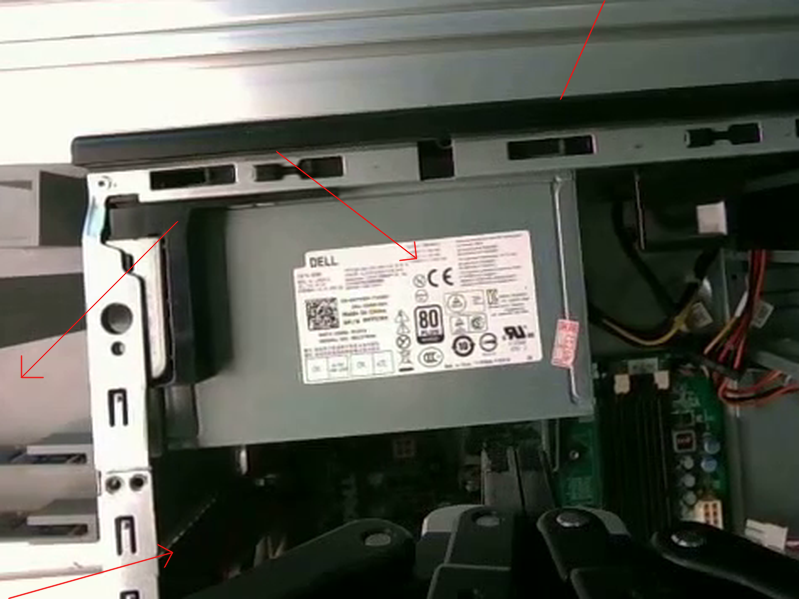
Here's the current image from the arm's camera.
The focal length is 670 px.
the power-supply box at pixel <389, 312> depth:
0.215 m
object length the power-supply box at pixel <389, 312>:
0.116 m
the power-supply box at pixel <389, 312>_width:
0.077 m
